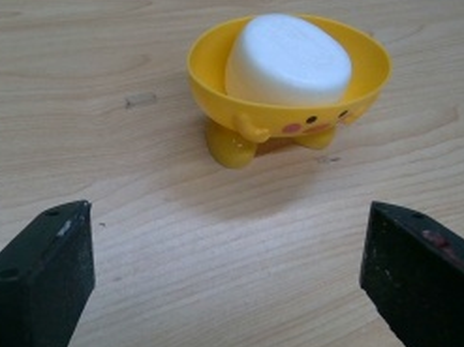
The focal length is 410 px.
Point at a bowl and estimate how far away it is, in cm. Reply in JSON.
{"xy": [247, 122], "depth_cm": 20.3}
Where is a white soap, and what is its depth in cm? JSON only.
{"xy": [288, 68], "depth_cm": 20.1}
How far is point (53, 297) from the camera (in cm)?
7.5
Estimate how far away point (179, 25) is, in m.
0.31
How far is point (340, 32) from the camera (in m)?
0.25
